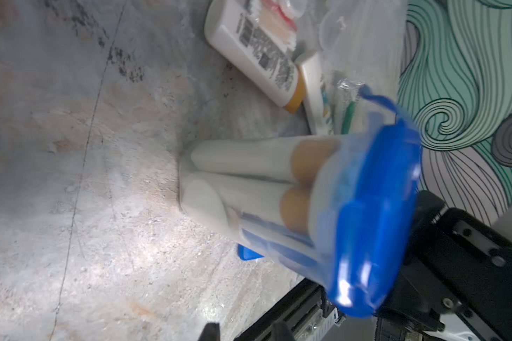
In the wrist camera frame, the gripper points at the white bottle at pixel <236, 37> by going up.
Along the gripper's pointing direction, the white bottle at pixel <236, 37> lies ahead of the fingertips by 14.8 centimeters.
